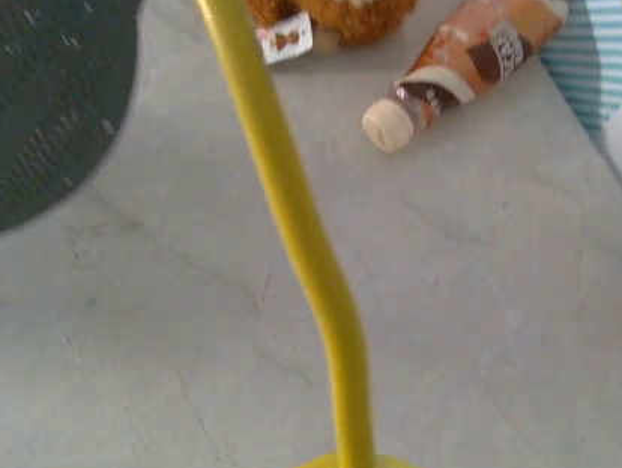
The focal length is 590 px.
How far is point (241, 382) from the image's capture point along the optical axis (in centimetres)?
33.0

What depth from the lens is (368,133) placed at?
394 millimetres

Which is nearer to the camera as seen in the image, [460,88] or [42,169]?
[42,169]

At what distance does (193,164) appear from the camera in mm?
388

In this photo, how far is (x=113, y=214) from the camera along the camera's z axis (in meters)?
0.370

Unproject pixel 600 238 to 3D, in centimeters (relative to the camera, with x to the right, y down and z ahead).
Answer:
(19.3, 0.3, 38.1)

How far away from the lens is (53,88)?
0.633 ft

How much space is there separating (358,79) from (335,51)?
0.028 meters

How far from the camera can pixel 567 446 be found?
322mm

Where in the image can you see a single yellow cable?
(283, 202)

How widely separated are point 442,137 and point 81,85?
10.65 inches

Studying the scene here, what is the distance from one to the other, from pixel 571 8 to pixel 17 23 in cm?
36.8

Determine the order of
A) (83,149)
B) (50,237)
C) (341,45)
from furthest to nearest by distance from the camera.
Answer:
(341,45) → (50,237) → (83,149)

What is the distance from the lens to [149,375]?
0.329 m

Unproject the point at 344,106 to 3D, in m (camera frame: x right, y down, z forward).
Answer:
(0.024, -0.089, 0.415)

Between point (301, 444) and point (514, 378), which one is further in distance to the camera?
point (514, 378)

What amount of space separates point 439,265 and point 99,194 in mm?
215

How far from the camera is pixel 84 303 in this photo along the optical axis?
0.345 m
